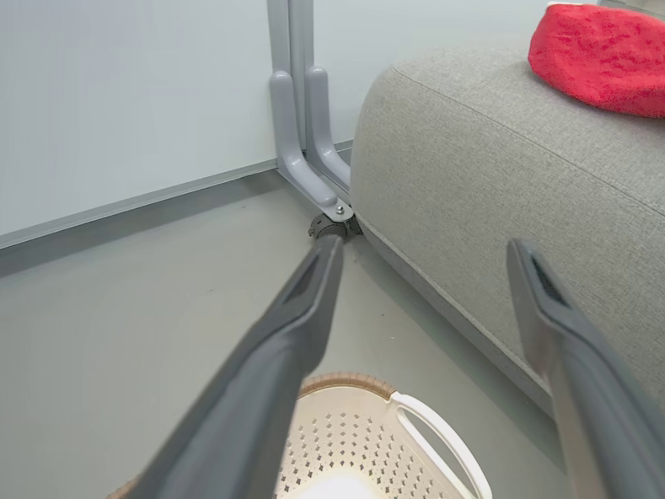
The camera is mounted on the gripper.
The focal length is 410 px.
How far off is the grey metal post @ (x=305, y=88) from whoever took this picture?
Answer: 0.729 m
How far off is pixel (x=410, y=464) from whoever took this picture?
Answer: 0.363 m
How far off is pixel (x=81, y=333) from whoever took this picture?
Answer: 0.599 m
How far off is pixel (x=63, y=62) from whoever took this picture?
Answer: 0.545 m
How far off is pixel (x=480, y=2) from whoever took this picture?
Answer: 0.823 m
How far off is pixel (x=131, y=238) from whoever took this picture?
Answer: 0.735 m
